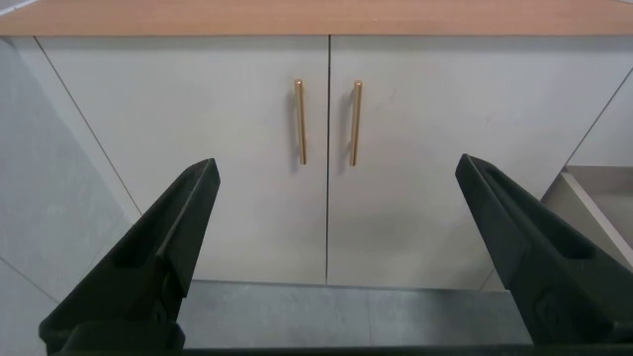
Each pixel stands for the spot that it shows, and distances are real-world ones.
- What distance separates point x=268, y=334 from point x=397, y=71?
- About 70.5cm, straight-line.
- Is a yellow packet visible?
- nope
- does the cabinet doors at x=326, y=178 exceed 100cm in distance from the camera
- nope
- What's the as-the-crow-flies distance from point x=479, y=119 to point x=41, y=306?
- About 69.1cm apart.
